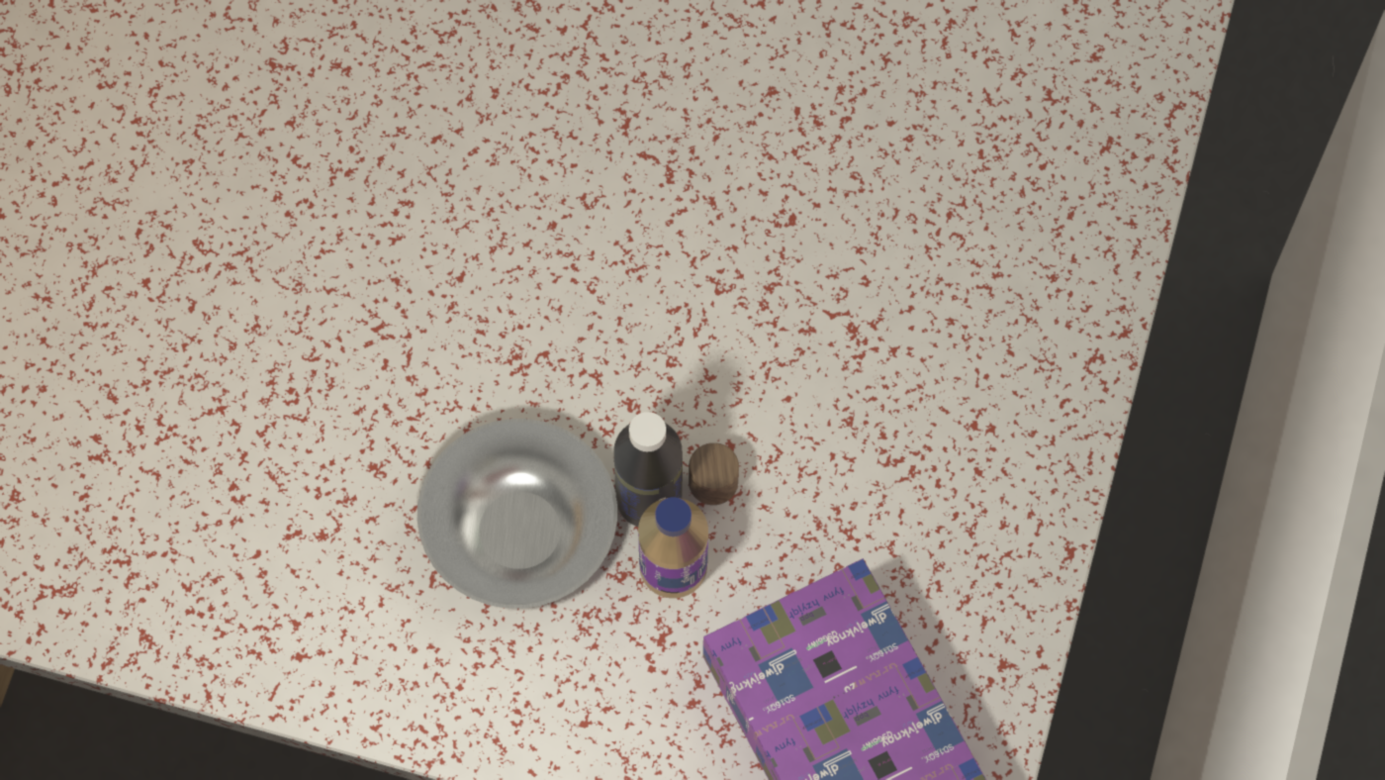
> Is the bowl at (516, 513) out past 5 m from the camera? Answer yes or no.
no
> Going by depth from the camera, is pixel (1176, 333) the nearer one relative to the bottle at (673, 547)? Answer yes or no.
no
> what depth is the cylinder at (713, 473) at
Use a full sentence.
The depth of the cylinder at (713, 473) is 2.92 m.
> Find the real distance, not the image one, between the bottle at (673, 547) and the cylinder at (713, 473). Use a full sentence.
The distance of the bottle at (673, 547) from the cylinder at (713, 473) is about 0.12 m.
> Could you work out the distance between pixel (852, 693) and the bowl at (516, 513)? Use a full sentence.
Between pixel (852, 693) and the bowl at (516, 513), the distance is 0.34 m.
